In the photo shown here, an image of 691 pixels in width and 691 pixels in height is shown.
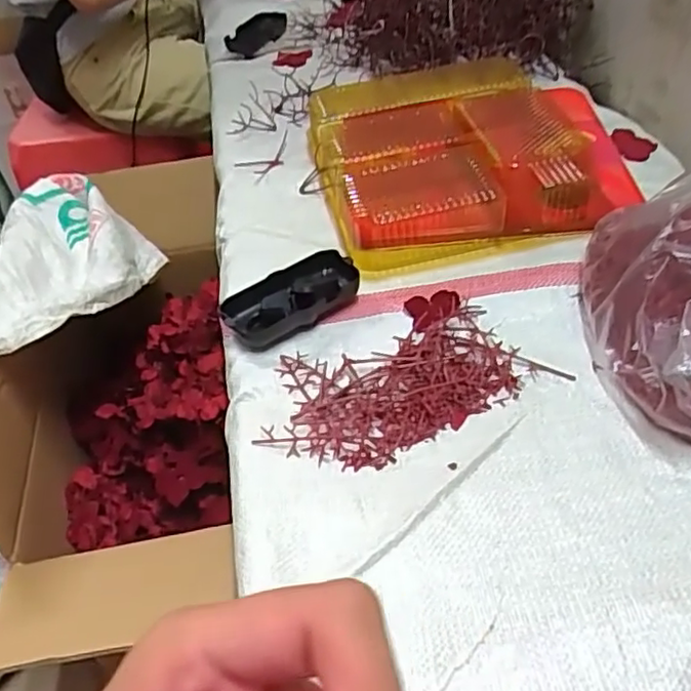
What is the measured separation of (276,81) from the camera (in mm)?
796

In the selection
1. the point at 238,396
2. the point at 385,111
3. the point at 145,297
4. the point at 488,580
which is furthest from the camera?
the point at 145,297

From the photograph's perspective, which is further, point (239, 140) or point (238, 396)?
point (239, 140)

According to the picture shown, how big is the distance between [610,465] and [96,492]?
63.7 centimetres

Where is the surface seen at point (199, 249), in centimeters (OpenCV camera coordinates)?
(-21.6, -14.2, 97.6)

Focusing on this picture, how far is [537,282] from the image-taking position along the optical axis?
0.531 meters

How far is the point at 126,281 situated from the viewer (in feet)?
2.577

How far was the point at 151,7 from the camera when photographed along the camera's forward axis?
1.051 m

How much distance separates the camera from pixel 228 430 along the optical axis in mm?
460

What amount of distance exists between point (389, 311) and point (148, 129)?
2.324 feet

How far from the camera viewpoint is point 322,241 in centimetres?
59.8

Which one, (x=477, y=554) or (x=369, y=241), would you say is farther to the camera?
(x=369, y=241)

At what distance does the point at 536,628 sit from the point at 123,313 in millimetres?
889

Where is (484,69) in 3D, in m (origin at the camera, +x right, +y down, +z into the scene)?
(0.147, -0.292, 0.698)

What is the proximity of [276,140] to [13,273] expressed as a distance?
0.328m

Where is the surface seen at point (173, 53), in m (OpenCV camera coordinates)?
(-0.268, -0.455, 1.030)

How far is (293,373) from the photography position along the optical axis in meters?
0.476

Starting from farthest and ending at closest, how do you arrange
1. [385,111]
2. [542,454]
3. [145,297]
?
1. [145,297]
2. [385,111]
3. [542,454]

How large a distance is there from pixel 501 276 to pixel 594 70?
16.19 inches

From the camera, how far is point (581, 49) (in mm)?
813

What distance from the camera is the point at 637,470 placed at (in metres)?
0.402

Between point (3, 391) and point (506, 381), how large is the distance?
1.728 ft

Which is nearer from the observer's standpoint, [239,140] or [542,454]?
[542,454]
